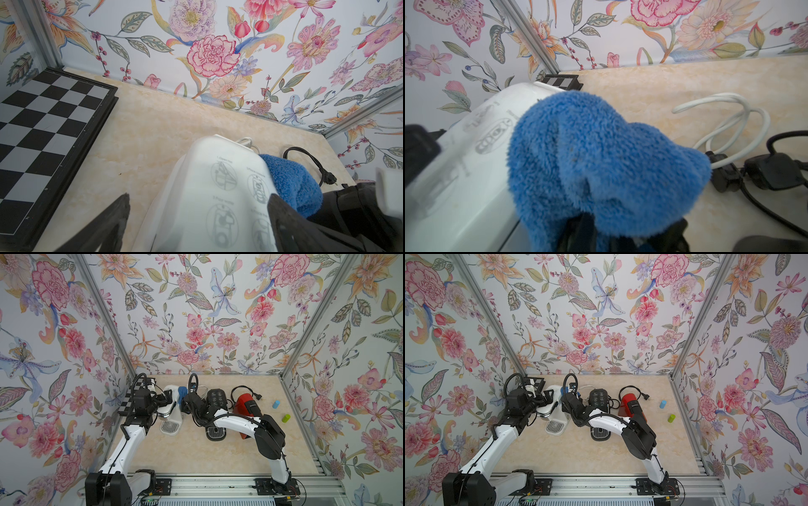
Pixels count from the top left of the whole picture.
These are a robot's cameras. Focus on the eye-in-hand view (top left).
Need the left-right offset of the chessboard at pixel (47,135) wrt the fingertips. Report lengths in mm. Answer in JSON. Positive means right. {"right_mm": -277}
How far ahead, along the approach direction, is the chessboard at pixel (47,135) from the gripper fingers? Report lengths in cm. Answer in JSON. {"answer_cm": 15.8}
